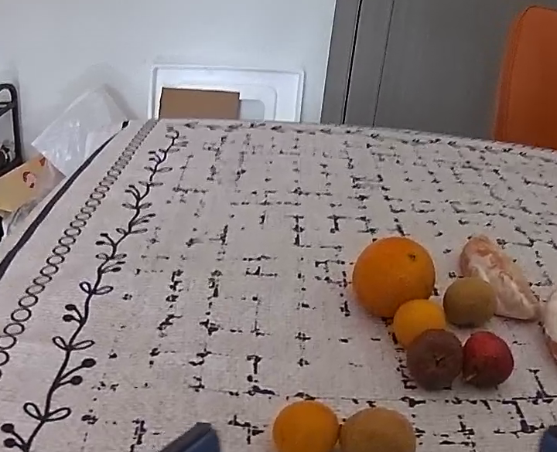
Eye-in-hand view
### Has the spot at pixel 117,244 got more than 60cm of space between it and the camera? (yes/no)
no

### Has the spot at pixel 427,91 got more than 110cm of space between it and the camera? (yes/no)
yes

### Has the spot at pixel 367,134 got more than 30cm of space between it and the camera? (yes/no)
yes

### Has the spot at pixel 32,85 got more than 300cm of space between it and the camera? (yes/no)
no

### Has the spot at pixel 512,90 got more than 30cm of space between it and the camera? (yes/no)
yes

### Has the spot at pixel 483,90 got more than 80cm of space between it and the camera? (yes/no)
yes

